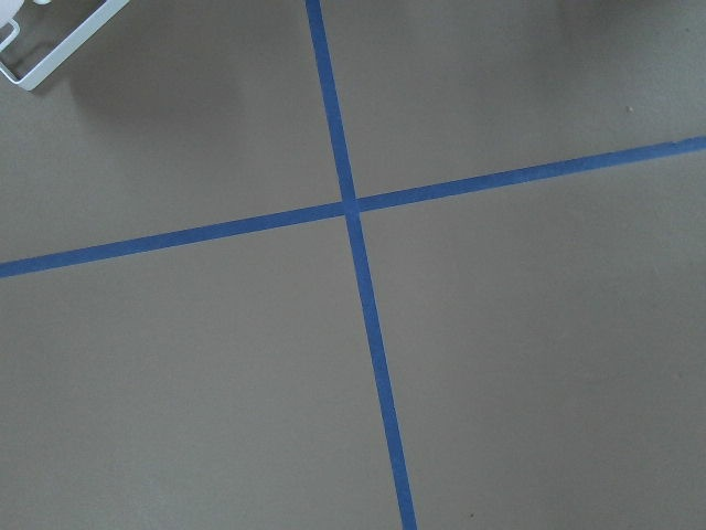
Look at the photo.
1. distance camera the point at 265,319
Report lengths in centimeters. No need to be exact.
Approximately 35cm.
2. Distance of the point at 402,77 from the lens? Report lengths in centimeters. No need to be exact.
35cm, roughly.
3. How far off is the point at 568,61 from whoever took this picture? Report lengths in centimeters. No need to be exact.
It's 35cm away.
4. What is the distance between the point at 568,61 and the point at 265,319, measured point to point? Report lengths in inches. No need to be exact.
About 11in, straight-line.
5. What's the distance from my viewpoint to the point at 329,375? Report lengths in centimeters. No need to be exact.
The camera is 35cm from the point at 329,375.
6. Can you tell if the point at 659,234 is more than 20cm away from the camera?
yes
